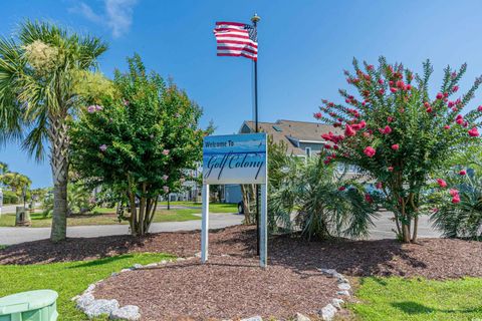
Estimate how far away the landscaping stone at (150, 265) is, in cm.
501.6
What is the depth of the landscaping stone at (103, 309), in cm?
327.3
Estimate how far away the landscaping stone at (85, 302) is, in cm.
352.7
